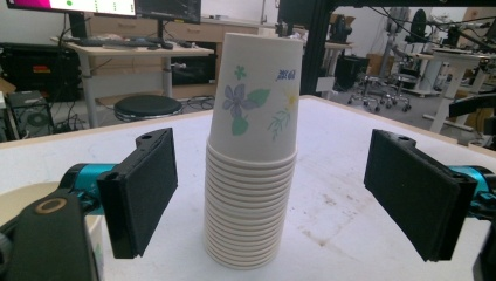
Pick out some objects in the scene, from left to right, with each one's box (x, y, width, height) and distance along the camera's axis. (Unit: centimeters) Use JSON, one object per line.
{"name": "white desk", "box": [0, 98, 496, 183], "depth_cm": 26.8}
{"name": "white desk", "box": [64, 43, 150, 85], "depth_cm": 164.9}
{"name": "black round stool", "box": [113, 95, 69, 27], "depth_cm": 117.9}
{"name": "white paper cup stack", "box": [205, 34, 98, 235], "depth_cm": 17.0}
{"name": "white paper cup", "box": [209, 33, 94, 130], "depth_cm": 16.3}
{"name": "white desk", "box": [316, 42, 38, 52], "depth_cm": 272.5}
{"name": "white desk", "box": [423, 50, 73, 83], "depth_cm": 134.4}

